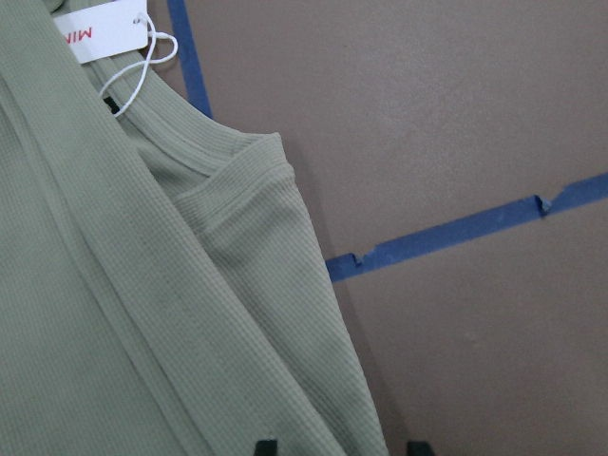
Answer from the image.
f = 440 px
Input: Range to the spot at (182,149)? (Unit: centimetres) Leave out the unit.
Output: 21.0
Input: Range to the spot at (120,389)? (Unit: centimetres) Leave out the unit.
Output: 17.4
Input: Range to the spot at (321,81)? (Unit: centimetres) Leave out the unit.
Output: 21.3
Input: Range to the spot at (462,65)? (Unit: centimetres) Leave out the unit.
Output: 20.3
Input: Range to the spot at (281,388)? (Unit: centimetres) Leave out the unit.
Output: 15.7
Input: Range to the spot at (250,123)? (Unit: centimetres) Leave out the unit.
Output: 21.0
